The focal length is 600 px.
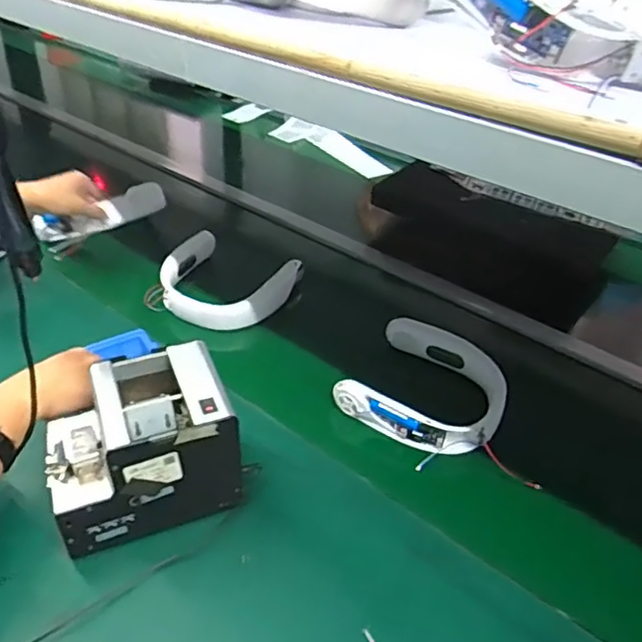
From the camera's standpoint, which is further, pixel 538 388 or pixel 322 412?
pixel 538 388

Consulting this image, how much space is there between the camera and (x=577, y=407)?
3.735 ft

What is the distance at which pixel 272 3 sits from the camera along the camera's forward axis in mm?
635

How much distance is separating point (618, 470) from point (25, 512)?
969 millimetres

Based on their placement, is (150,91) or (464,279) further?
(150,91)

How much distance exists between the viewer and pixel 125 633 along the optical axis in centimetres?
56.4

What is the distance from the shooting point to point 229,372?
0.964 metres

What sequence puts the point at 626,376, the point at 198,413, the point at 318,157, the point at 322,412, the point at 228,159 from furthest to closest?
1. the point at 228,159
2. the point at 318,157
3. the point at 626,376
4. the point at 322,412
5. the point at 198,413

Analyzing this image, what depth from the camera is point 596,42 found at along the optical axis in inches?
17.03

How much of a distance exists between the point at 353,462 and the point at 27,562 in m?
0.421

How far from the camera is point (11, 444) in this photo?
613mm

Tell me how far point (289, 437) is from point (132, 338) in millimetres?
260

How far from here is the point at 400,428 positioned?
0.783 meters

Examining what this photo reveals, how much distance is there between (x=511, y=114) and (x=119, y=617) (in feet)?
1.834

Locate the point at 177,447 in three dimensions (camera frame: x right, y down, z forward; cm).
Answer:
(-13.8, 12.1, 57.3)

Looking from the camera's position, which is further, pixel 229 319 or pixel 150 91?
pixel 150 91

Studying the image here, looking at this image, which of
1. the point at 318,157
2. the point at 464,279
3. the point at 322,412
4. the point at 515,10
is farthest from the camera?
the point at 318,157

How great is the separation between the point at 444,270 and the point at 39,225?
3.033ft

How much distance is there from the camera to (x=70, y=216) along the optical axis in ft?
3.349

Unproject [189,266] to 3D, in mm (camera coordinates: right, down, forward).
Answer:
(-237, -98, 1076)

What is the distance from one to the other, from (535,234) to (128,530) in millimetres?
1073

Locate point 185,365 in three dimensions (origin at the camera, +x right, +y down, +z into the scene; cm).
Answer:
(-14.7, 4.8, 64.6)

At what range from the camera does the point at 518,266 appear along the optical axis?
1382 millimetres
